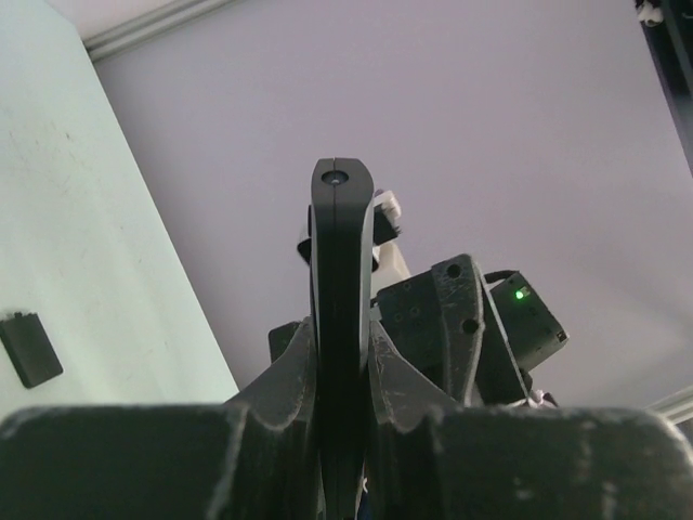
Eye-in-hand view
point 540,122 vs point 209,388 nearer: point 209,388
point 618,108 range from camera (inches): 30
depth reading for point 197,303 (inches): 28
closer: point 618,48 or point 59,178: point 59,178
lens-to-point 626,375 distance (inches): 32
